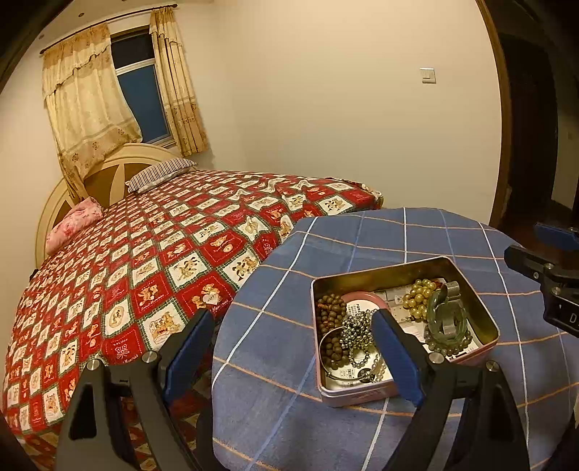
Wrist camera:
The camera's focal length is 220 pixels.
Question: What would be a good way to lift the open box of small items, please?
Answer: Keep it level so nothing spills.

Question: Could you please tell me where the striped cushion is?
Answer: The striped cushion is on the bed, near the headboard.

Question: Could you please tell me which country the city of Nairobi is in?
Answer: Kenya

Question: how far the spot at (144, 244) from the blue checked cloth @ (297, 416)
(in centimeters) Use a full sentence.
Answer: The estimated distance from the blue checked cloth @ (297, 416) to the spot at (144, 244) is 67.1cm.

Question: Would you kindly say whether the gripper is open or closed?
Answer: It is open.

